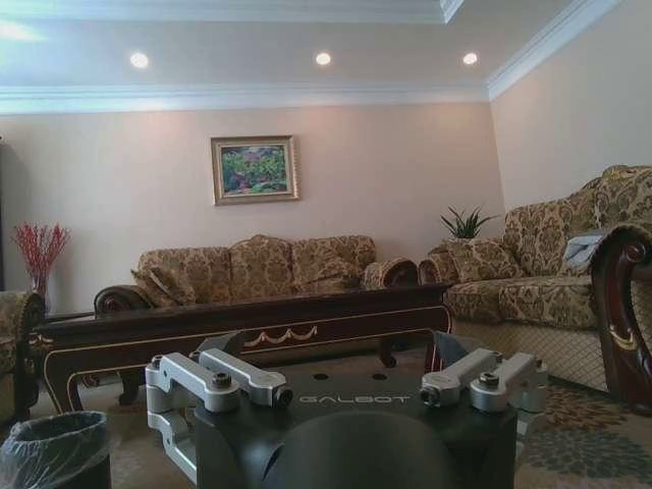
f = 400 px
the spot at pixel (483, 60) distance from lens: 3.654 meters
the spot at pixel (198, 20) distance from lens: 2.715 meters
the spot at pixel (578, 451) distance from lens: 1.106 meters
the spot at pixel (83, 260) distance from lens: 3.305 meters
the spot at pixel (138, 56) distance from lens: 3.068 meters
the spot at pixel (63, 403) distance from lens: 1.420 meters
